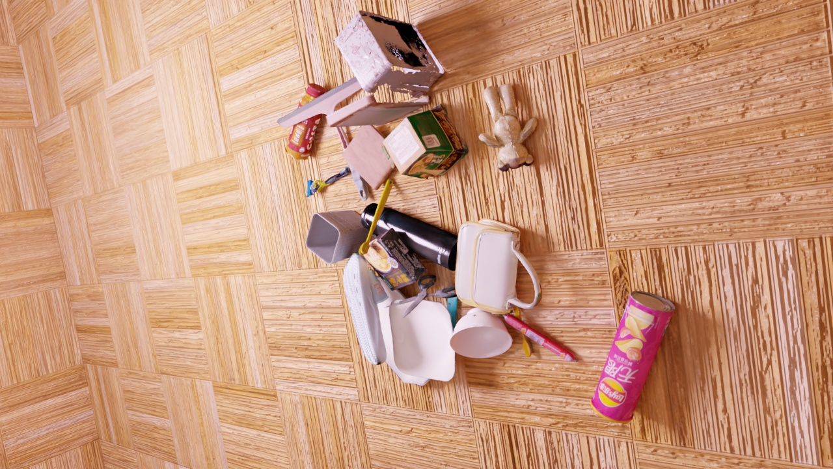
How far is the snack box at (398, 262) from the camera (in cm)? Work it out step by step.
Opposite edges: (373, 237), (413, 283)
True span across the line of sight: about 12.5 cm
Apparent span = sqrt((413 - 373)^2 + (283 - 237)^2) = 61 px
Focal length: about 600 px
Distance from the camera = focal length * true span / apparent span = 600 * 12.5 / 61 = 123.0 cm
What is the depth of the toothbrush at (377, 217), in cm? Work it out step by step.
Opposite edges: (391, 179), (361, 255)
True span across the line of sight: about 16.7 cm
Apparent span = sqrt((391 - 361)^2 + (255 - 179)^2) = 82 px
Distance from the camera = focal length * true span / apparent span = 600 * 16.7 / 82 = 122.2 cm
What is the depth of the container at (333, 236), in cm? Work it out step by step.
Opposite edges: (306, 236), (366, 236)
True span across the line of sight: about 13.2 cm
Apparent span = 366 - 306 = 60 px
Distance from the camera = focal length * true span / apparent span = 600 * 13.2 / 60 = 132.0 cm
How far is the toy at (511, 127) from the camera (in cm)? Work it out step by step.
Opposite edges: (511, 85), (502, 171)
True span across the line of sight: about 15.3 cm
Apparent span = sqrt((511 - 502)^2 + (171 - 85)^2) = 86 px
Distance from the camera = focal length * true span / apparent span = 600 * 15.3 / 86 = 106.7 cm
